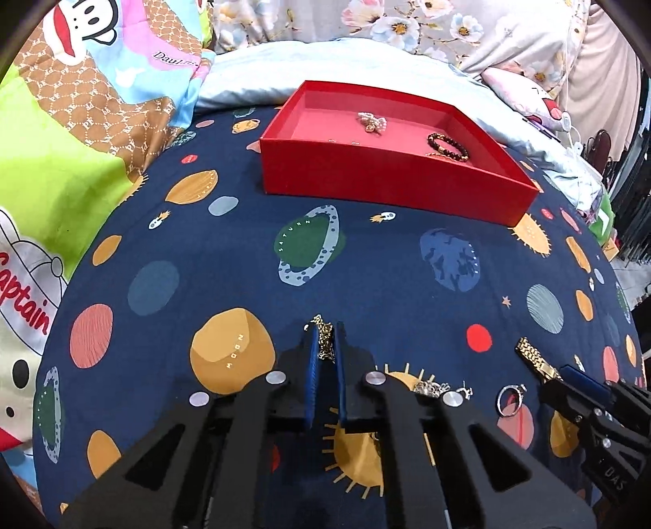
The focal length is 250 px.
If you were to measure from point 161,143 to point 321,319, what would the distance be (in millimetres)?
307

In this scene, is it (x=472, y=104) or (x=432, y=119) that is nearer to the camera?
(x=432, y=119)

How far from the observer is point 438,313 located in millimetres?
138

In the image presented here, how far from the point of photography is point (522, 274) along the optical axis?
0.163 metres

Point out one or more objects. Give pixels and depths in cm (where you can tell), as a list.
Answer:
- gold watch (533, 356)
- dark bead bracelet (448, 147)
- gold chain necklace (326, 346)
- red box (391, 183): 17.5 cm

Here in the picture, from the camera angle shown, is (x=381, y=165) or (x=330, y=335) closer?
(x=330, y=335)

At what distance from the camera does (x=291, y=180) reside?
18.0cm

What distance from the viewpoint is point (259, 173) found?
211mm

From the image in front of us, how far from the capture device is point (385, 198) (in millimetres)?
187

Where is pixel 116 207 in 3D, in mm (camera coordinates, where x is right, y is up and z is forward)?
(-212, 57, 184)

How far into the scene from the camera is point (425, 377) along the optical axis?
0.377 feet

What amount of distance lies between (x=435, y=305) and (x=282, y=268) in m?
0.096

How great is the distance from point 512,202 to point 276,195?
0.205 meters

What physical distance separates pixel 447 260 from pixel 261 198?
0.148 m

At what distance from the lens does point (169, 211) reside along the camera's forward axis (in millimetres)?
177

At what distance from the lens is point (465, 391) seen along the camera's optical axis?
0.109 metres

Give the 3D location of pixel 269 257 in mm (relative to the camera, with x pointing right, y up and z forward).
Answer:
(-35, 4, 154)

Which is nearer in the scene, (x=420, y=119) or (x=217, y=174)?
(x=217, y=174)
